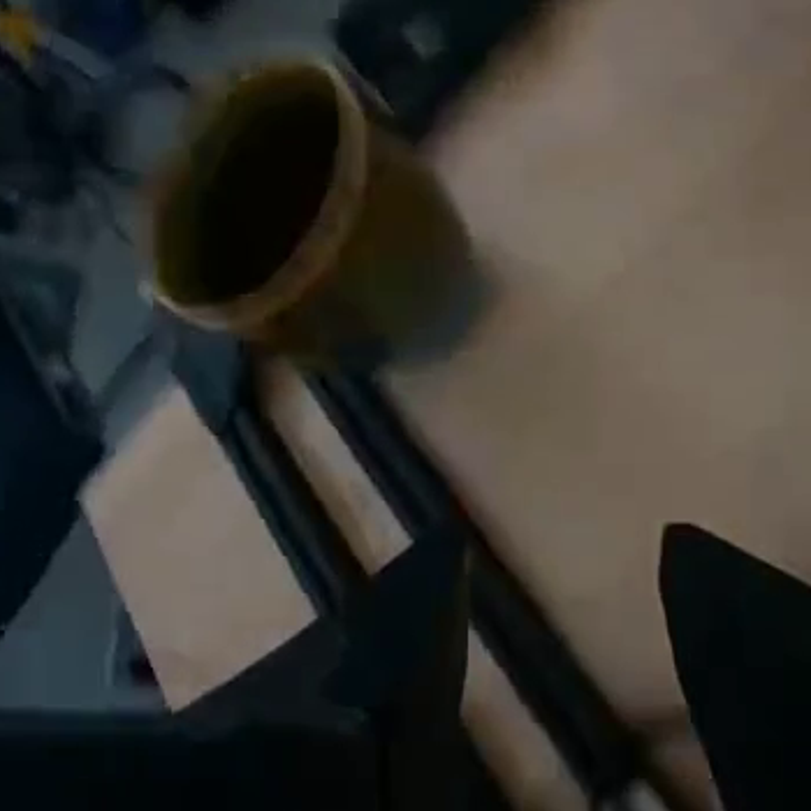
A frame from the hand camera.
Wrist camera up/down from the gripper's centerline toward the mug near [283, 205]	up
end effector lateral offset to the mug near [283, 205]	96 millimetres left
